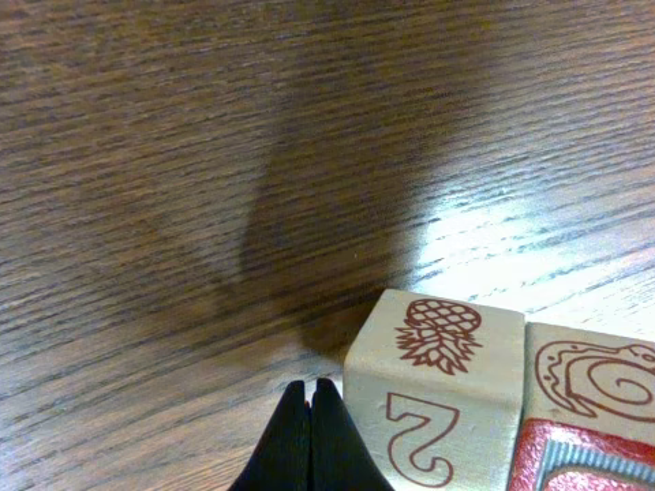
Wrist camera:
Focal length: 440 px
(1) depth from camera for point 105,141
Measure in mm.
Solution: 72 mm.
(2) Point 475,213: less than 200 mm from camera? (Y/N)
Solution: Y.
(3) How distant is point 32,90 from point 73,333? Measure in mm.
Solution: 42 mm.
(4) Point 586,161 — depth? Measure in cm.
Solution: 12.0 cm.
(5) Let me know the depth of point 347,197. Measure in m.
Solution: 0.094 m.
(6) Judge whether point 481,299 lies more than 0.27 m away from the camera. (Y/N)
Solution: N.
